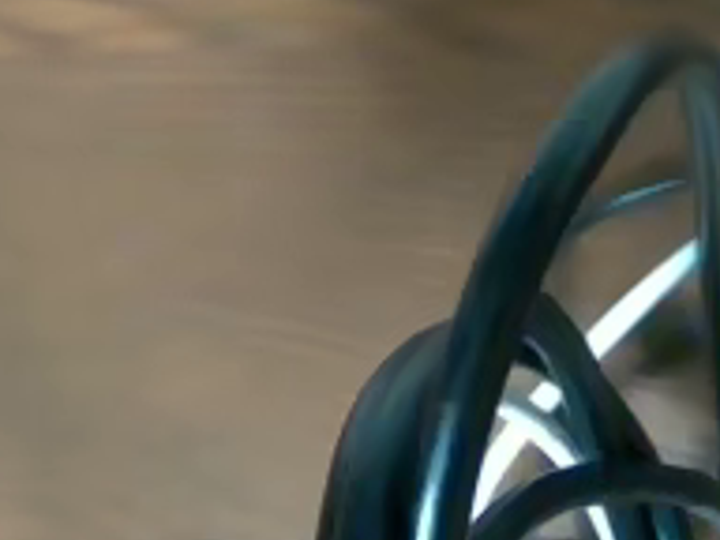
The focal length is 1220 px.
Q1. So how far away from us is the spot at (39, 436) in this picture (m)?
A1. About 0.394 m

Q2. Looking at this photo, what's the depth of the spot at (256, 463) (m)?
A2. About 0.335 m

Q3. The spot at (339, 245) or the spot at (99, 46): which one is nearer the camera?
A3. The spot at (339, 245)

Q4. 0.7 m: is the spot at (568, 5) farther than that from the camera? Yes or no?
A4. No

